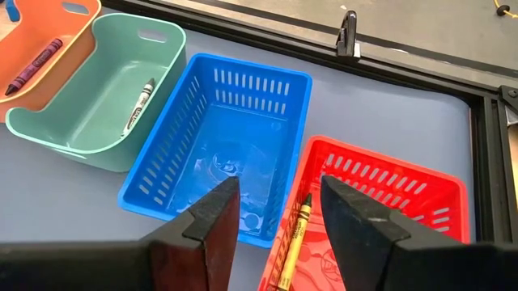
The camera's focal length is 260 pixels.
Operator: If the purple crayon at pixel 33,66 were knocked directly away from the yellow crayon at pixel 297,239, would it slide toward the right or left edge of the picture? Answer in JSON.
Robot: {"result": "left"}
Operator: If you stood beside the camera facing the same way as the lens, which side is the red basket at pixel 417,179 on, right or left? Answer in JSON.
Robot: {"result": "right"}
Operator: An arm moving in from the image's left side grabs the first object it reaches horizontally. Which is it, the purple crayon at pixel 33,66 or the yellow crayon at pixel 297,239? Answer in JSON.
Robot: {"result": "the purple crayon"}
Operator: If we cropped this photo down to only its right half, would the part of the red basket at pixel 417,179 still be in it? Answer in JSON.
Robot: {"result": "yes"}
